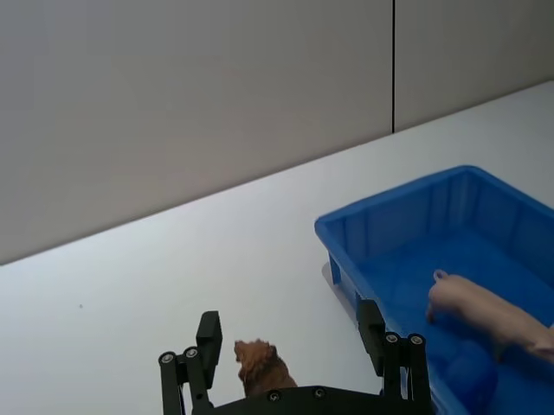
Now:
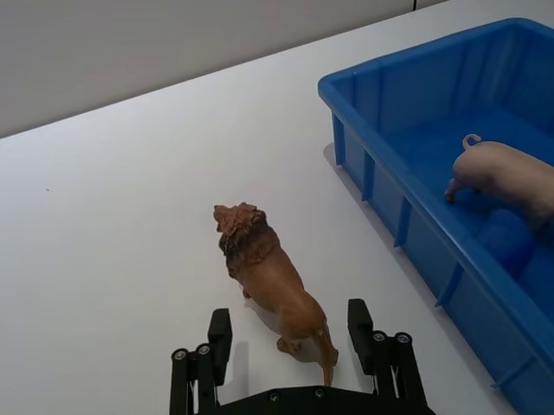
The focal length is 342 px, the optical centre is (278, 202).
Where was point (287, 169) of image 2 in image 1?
[291, 287]
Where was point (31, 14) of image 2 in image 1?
[79, 155]
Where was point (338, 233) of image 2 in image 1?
[337, 352]
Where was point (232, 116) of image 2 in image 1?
[241, 234]
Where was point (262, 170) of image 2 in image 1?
[269, 289]
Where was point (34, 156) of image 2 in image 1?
[67, 272]
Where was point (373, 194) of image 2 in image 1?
hidden
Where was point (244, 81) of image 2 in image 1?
[251, 200]
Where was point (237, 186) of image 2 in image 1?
[248, 304]
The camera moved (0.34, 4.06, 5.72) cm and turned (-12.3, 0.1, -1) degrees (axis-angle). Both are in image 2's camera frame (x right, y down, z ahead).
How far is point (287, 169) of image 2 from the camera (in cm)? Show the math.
In image 1: (291, 287)
Lens distortion: small
Without the rotation = (291, 287) rotated by (12.3, -0.1, 1) degrees = (289, 212)
Disparity in y = 212 - 169 = 43 px
Pixels from centre = 212 - 202 = 10 px
Depth = (focal length · move down - pixels from centre · move ahead) / disparity = (342 · 4.06 - 10 · 5.72) / 43 = (1388.52 - 57.2) / 43 = 1331.32 / 43 = 31.0 cm
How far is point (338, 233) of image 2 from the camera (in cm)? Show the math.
In image 1: (337, 352)
Lens distortion: small
Without the rotation = (337, 352) rotated by (12.3, -0.1, 1) degrees = (331, 272)
Disparity in y = 272 - 233 = 39 px
Pixels from centre = 272 - 202 = 70 px
Depth = (focal length · move down - pixels from centre · move ahead) / disparity = (342 · 4.06 - 70 · 5.72) / 39 = (1388.52 - 400.4) / 39 = 988.12 / 39 = 25.3 cm
